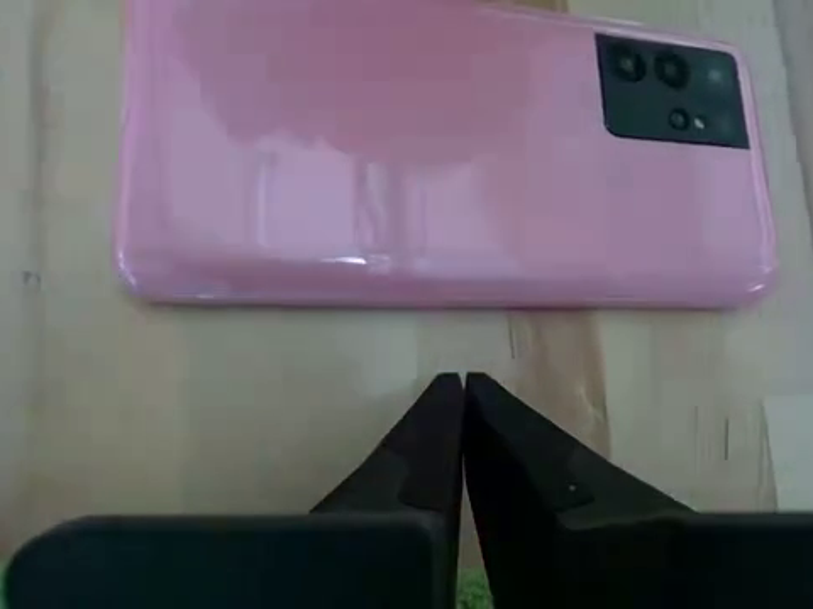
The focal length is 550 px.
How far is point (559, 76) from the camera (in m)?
0.129
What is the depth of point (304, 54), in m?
0.117
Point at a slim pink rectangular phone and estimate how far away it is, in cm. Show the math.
Position in the image: (400, 153)
Opposite edges: (123, 151), (761, 154)
Span in the image = sqrt((761 - 123)^2 + (154 - 151)^2) = 638 px
Physical span: about 14.9 cm
Distance from the camera = focal length * physical span / span in the image = 550 * 14.9 / 638 = 12.8 cm
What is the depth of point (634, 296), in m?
0.128
